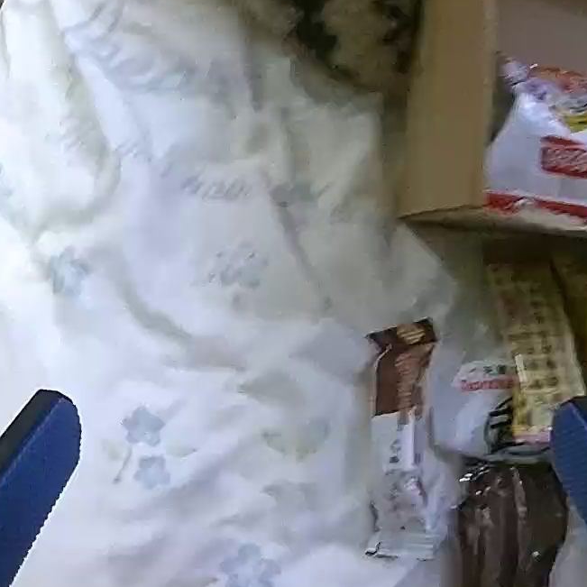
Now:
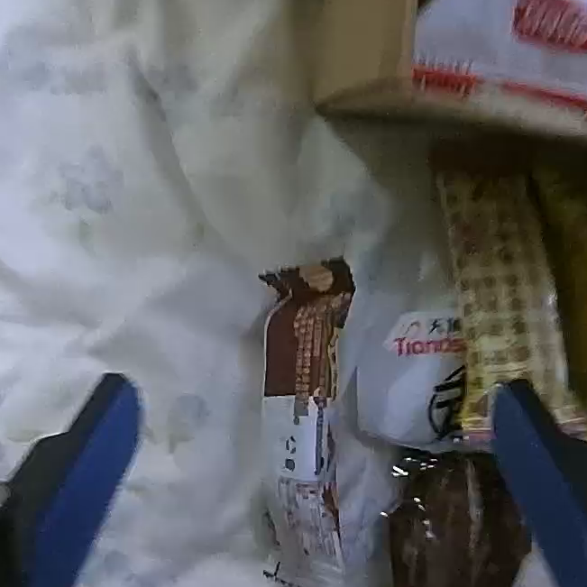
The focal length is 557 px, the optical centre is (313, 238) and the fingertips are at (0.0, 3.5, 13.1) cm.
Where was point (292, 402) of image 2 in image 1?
[397, 416]
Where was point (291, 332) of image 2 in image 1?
[394, 369]
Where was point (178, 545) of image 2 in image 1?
[300, 534]
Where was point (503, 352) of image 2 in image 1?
[540, 380]
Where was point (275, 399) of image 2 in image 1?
[383, 417]
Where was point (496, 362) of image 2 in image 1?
[535, 387]
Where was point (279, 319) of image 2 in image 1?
[383, 363]
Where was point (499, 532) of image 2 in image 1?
[540, 525]
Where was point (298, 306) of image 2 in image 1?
[397, 353]
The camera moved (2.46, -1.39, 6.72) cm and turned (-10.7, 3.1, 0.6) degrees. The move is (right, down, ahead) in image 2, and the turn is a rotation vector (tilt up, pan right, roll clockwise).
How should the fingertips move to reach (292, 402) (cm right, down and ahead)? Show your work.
In image 1: (397, 416)
Lens distortion: small
With the camera's turn undone = (397, 416) rotated by (10.7, -3.1, -0.6) degrees = (365, 305)
Disparity in y = 305 − 402 = -97 px
Pixels from centre = 305 − 238 = 67 px
Depth = (focal length × move down − pixels from centre × move ahead) / disparity = (557 × (-1.39) − 67 × 6.72) / (-97) = (-774.23 − 450.24) / (-97) = -1224.47 / (-97) = 12.6 cm
Right of the camera = (x − centre x) × depth / focal length = (292 − 313) × 12.6 / 557 = -0.5 cm
Down from the camera = (y − centre y) × depth / focal length = (402 − 238) × 12.6 / 557 = 3.7 cm
From the fingertips = (right, down, depth) − fingertips = (-0.5, 3.7, 12.6) − (0.0, 3.5, 13.1) = (-0.5, 0.2, -0.5) cm
Would closing now pinch that exact spot? yes
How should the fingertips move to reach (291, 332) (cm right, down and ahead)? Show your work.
In image 1: (394, 369)
Lens distortion: small
With the camera's turn undone = (394, 369) rotated by (10.7, -3.1, -0.6) degrees = (362, 261)
Disparity in x = 362 − 291 = 71 px
Pixels from centre = 362 − 313 = 49 px
Depth = (focal length × move right − pixels from centre × move ahead) / disparity = (557 × 2.46 − 49 × 6.72) / 71 = (1370.22 − 329.28) / 71 = 1040.94 / 71 = 14.7 cm
Right of the camera = (x − centre x) × depth / focal length = (291 − 313) × 14.7 / 557 = -0.6 cm
Down from the camera = (y − centre y) × depth / focal length = (332 − 238) × 14.7 / 557 = 2.5 cm
From the fingertips = (right, down, depth) − fingertips = (-0.6, 2.5, 14.7) − (0.0, 3.5, 13.1) = (-0.6, -1.0, 1.6) cm
Would closing now pinch that exact spot? no
